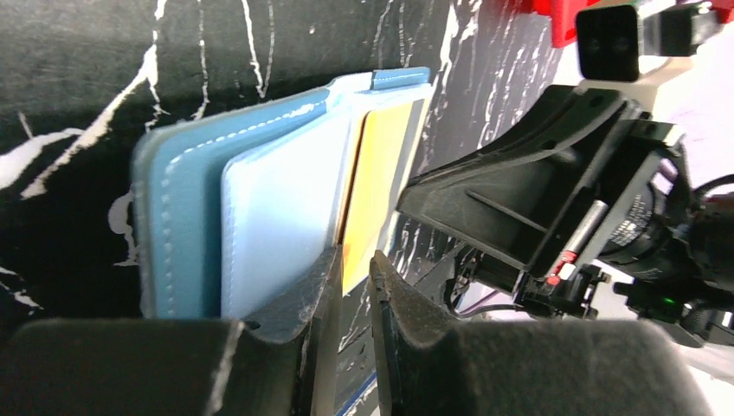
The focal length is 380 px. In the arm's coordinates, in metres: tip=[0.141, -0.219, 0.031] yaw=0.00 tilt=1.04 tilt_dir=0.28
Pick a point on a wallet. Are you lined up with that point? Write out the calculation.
Wallet: at (246, 177)
Where the gripper would land if lowered straight down: (346, 252)
Gap right in the image ≈ -0.044 m
Gap up in the image ≈ 0.058 m
Image right, in the arm's axes = (cos(yaw), sin(yaw)) = (cos(0.00), sin(0.00)) = (1.000, 0.000)
Image up, in the arm's axes = (-sin(yaw), cos(yaw)) = (0.000, 1.000)
Move = gap right × image right + gap up × image up = -0.044 × (1.000, 0.000) + 0.058 × (0.000, 1.000) = (-0.044, 0.058) m
New position = tip + move = (0.141, -0.219) + (-0.044, 0.058) = (0.097, -0.161) m
Length of the move = √((-0.044)² + 0.058²) = 0.073 m
Lined up (within 0.02 m)? 0.073 ≥ 0.02, so no
